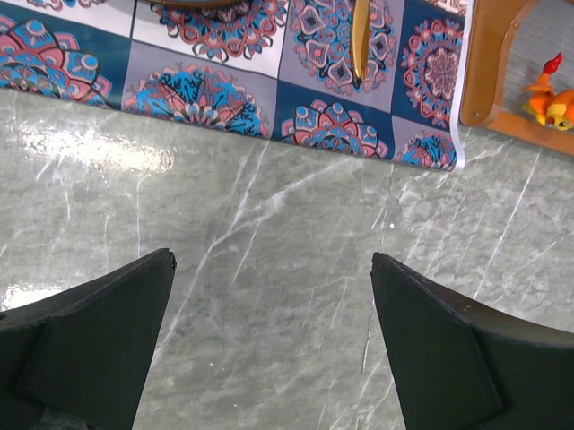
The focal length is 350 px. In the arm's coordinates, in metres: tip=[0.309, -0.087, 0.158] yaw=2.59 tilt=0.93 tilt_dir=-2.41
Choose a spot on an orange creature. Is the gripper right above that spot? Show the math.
Orange creature: pixel (551, 107)
Going straight down, the gripper lands at: (214, 237)
Offset right in the image ≈ 0.311 m
Offset up in the image ≈ 0.127 m
Image right, in the arm's axes = (cos(yaw), sin(yaw)) = (cos(2.59), sin(2.59)) = (-0.852, 0.524)
Image up, in the arm's axes = (-sin(yaw), cos(yaw)) = (-0.524, -0.852)
Move = offset right · image right + offset up · image up = 0.311 · (-0.852, 0.524) + 0.127 · (-0.524, -0.852) = (-0.332, 0.055) m
Goal = tip + move = (0.309, -0.087) + (-0.332, 0.055) = (-0.023, -0.032) m
Distance to move = √((-0.332)² + 0.055²) = 0.337 m
Lined up (within 0.02 m)? 0.337 ≥ 0.02, so no
